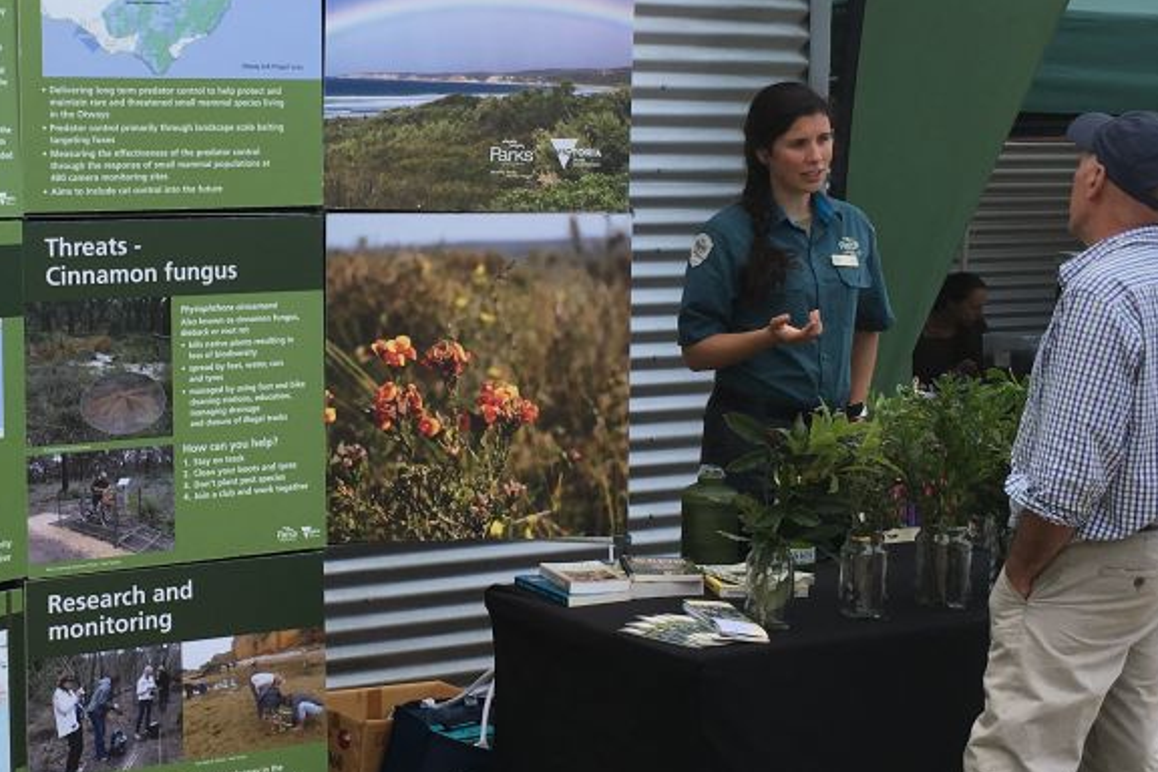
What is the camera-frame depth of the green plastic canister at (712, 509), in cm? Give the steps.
Edges: (712, 465), (712, 565)
True size across the view ≈ 20.9 cm
Size in the image = 565 − 465 = 100 px
Focal length ≈ 1980 px
Depth = focal length × true size / size in the image = 1980 × 20.9 / 100 = 413.8 cm
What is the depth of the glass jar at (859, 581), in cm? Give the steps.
Edges: (865, 536), (860, 618)
True size across the view ≈ 16.1 cm
Size in the image = √((865 − 860)² + (618 − 536)²) = 82 px
Depth = focal length × true size / size in the image = 1980 × 16.1 / 82 = 388.8 cm
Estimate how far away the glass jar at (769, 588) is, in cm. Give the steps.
Edges: (770, 545), (770, 631)
True size across the view ≈ 16.5 cm
Size in the image = 631 − 545 = 86 px
Depth = focal length × true size / size in the image = 1980 × 16.5 / 86 = 379.9 cm
